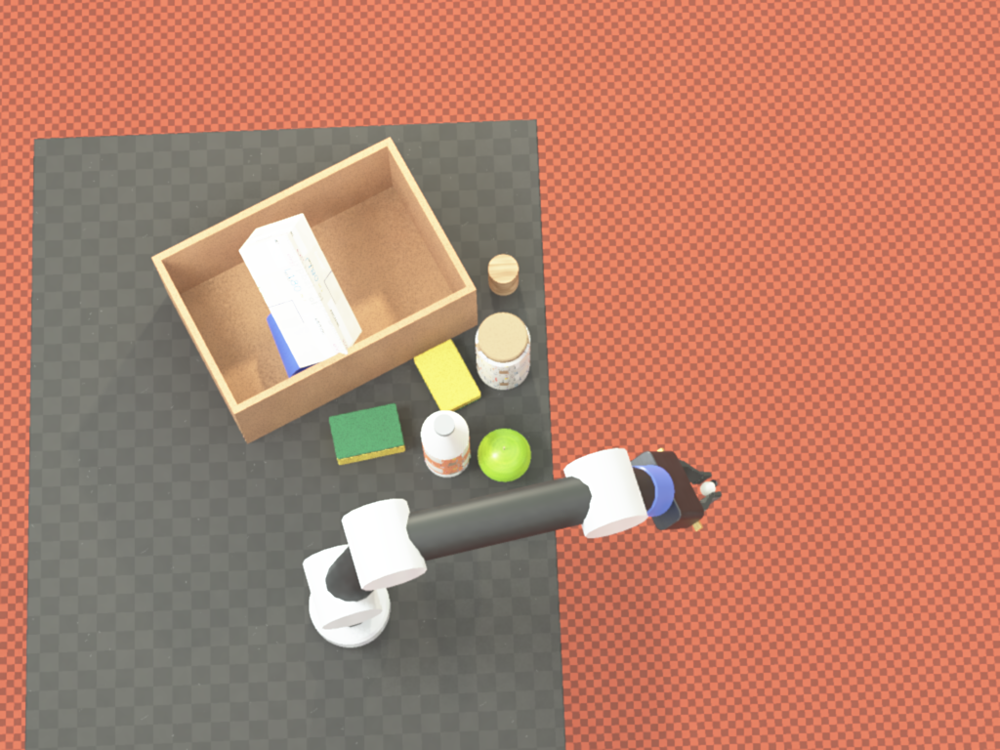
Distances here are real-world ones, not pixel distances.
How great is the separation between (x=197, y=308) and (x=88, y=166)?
28.3cm

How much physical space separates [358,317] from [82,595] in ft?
1.859

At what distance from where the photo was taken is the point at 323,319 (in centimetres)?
333.6

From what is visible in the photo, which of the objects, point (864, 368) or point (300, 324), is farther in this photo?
point (864, 368)

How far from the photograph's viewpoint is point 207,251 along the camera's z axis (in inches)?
136.03

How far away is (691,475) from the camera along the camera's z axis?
3.353m

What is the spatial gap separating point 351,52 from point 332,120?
0.471 ft

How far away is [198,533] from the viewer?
11.353 ft

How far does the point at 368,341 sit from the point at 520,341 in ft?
0.702

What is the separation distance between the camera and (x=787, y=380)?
14.491ft

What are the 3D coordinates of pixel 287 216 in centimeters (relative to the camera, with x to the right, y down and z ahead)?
(-30.8, -23.0, 349.0)

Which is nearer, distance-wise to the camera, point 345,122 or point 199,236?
point 199,236

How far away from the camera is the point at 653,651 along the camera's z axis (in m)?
4.282

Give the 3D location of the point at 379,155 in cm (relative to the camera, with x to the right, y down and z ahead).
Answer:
(-17.3, -31.5, 345.8)

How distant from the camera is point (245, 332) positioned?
353.9cm

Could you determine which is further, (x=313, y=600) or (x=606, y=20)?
(x=606, y=20)

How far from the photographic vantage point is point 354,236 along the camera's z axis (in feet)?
11.739
